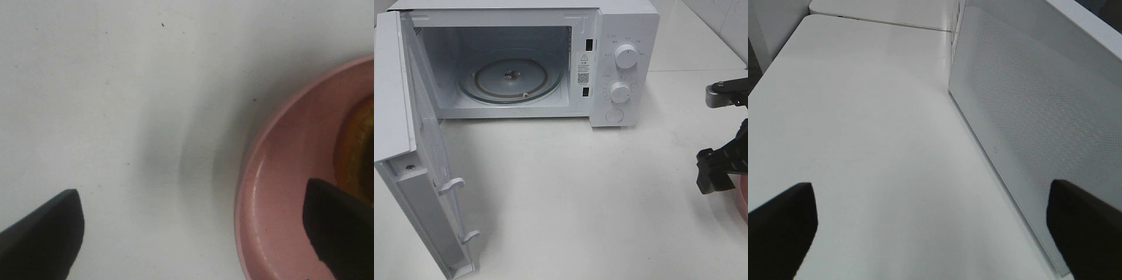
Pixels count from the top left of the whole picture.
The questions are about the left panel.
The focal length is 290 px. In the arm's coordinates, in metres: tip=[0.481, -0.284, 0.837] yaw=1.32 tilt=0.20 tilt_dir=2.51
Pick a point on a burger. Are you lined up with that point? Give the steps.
Burger: pixel (358, 145)
Going straight down, the gripper lands at: (175, 153)
Error right in the picture ≈ 0.118 m
Error up in the picture ≈ 0.008 m
Picture right, in the arm's axes = (cos(yaw), sin(yaw)) = (cos(1.32), sin(1.32)) = (0.248, 0.969)
Picture up, in the arm's axes = (-sin(yaw), cos(yaw)) = (-0.969, 0.248)
Move = error right × picture right + error up × picture up = 0.118 × (0.248, 0.969) + 0.008 × (-0.969, 0.248) = (0.022, 0.116) m
Goal = tip + move = (0.481, -0.284) + (0.022, 0.116) = (0.503, -0.168) m
Distance to move = √(0.022² + 0.116²) = 0.118 m
Lined up (within 0.02 m)? 0.118 ≥ 0.02, so no
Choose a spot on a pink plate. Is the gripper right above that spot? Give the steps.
Pink plate: pixel (274, 193)
Going straight down, the gripper lands at: (175, 153)
Error right in the picture ≈ 0.070 m
Error up in the picture ≈ -0.030 m
Picture right, in the arm's axes = (cos(yaw), sin(yaw)) = (cos(1.32), sin(1.32)) = (0.248, 0.969)
Picture up, in the arm's axes = (-sin(yaw), cos(yaw)) = (-0.969, 0.248)
Move = error right × picture right + error up × picture up = 0.070 × (0.248, 0.969) + (-0.030) × (-0.969, 0.248) = (0.046, 0.060) m
Goal = tip + move = (0.481, -0.284) + (0.046, 0.060) = (0.527, -0.224) m
Distance to move = √(0.046² + 0.060²) = 0.076 m
Lined up (within 0.02 m)? 0.076 ≥ 0.02, so no
